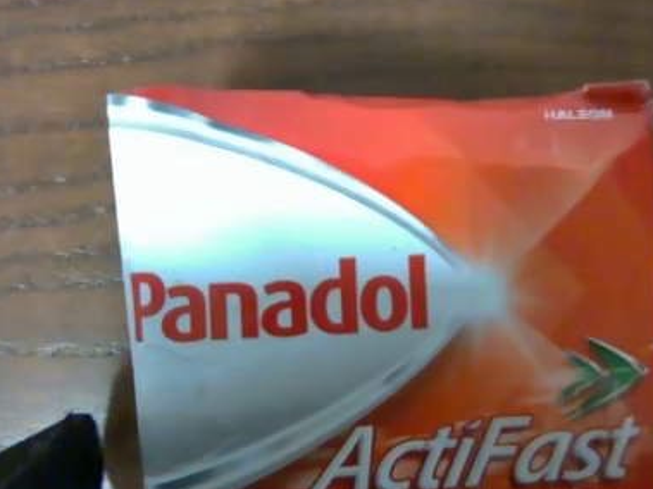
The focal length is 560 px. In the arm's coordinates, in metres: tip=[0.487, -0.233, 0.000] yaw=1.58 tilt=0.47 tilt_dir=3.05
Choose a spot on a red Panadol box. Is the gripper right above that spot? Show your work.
Red Panadol box: pixel (386, 331)
Going straight down, the gripper lands at: (362, 464)
Offset right in the picture ≈ 0.001 m
Offset up in the picture ≈ 0.025 m
Picture right, in the arm's axes = (cos(yaw), sin(yaw)) = (cos(1.58), sin(1.58)) = (-0.009, 1.000)
Picture up, in the arm's axes = (-sin(yaw), cos(yaw)) = (-1.000, -0.009)
Move = offset right · picture right + offset up · picture up = 0.001 · (-0.009, 1.000) + 0.025 · (-1.000, -0.009) = (-0.025, 0.001) m
Target = tip + move = (0.487, -0.233) + (-0.025, 0.001) = (0.462, -0.232) m
Length of the move = √((-0.025)² + 0.001²) = 0.025 m
Lined up (within 0.02 m)? 0.025 ≥ 0.02, so no
